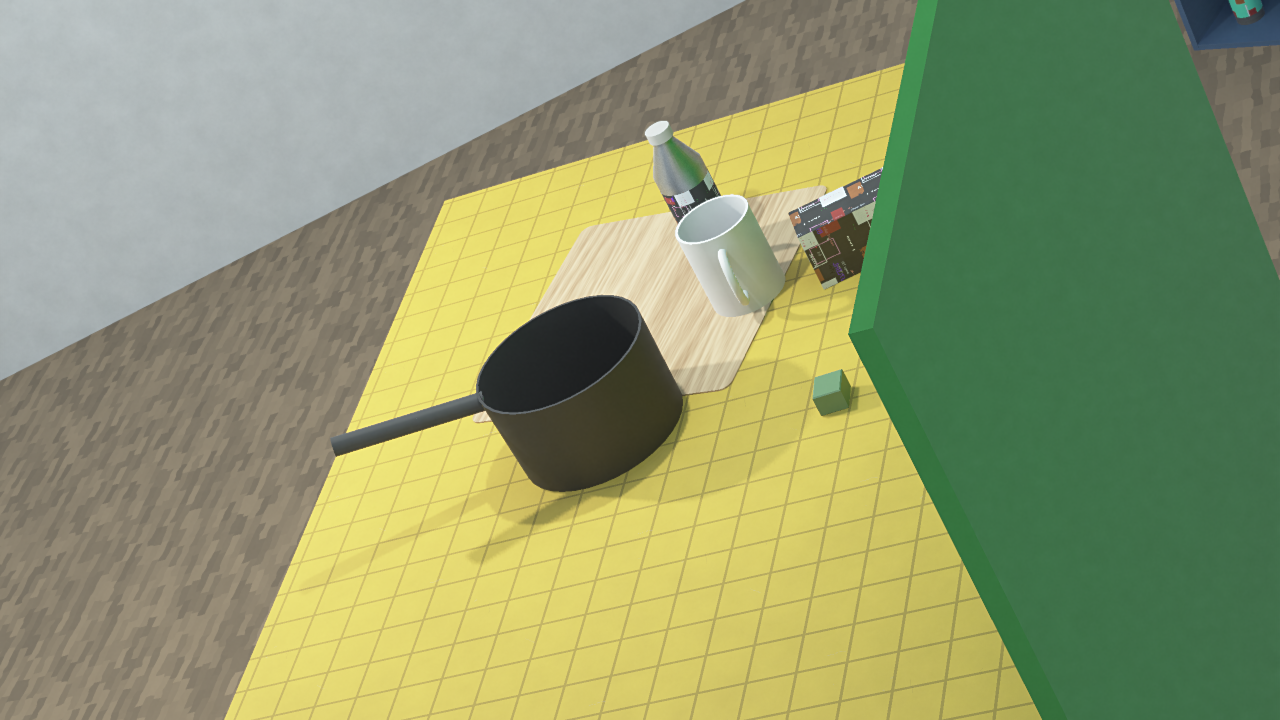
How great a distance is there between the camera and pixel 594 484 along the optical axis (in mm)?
2951

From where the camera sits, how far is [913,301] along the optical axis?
2.12 m

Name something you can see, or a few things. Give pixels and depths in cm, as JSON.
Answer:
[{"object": "pot", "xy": [552, 373], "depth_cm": 308.9}, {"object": "mug", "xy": [730, 255], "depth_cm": 305.3}]

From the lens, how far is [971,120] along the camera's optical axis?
7.834 ft

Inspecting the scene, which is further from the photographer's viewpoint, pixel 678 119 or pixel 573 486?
pixel 678 119

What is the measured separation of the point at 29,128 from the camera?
546.8 cm

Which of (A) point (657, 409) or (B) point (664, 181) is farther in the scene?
(B) point (664, 181)

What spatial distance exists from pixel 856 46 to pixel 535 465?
7.934 feet

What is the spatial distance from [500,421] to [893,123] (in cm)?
82.5

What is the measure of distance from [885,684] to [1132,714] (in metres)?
0.23

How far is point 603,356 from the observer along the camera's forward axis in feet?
10.13

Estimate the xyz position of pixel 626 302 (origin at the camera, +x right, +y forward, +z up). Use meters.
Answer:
(-0.015, 3.000, 0.063)

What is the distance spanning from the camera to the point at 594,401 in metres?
2.90

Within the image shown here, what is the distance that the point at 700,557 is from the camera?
276.6 centimetres

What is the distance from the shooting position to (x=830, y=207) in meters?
3.05

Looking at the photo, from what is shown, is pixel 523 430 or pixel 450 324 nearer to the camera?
pixel 523 430

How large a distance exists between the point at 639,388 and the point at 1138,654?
68.5 cm

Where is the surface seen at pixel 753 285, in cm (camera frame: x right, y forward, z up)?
(12.7, 307.7, 8.4)
